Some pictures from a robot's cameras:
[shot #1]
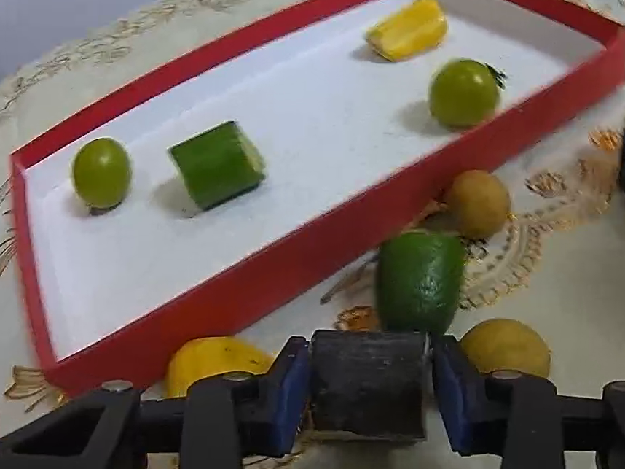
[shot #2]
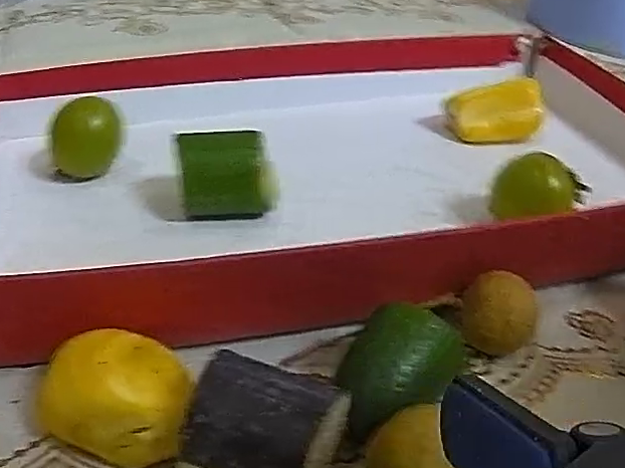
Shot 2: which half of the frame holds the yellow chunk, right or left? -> left
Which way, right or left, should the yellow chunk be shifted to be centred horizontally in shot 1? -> left
